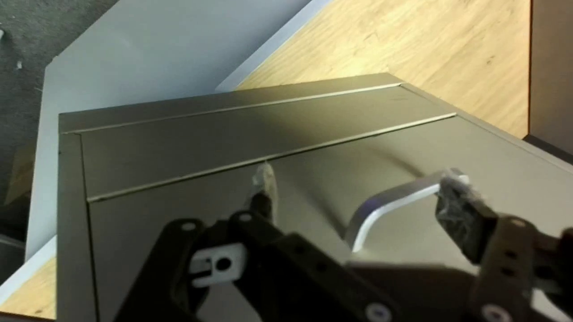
> Which is closest to the camera between the spot at pixel column 241, row 187 and the bent bar at column 403, row 192?
The bent bar at column 403, row 192.
> In the actual world, the spot at pixel column 516, row 244 is how far from the spot at pixel column 393, row 40?
405 millimeters.
> Taking depth into account, what's the distance between the bent bar at column 403, row 192 and the spot at pixel column 241, row 187?
105 millimeters.
> Is the spot at pixel column 455, row 197 more than 300 millimeters from where the picture was taken? (Y/N)
N.
> which one closer to camera, the spot at pixel column 501, row 108 or the spot at pixel column 245, row 187?
The spot at pixel column 245, row 187.
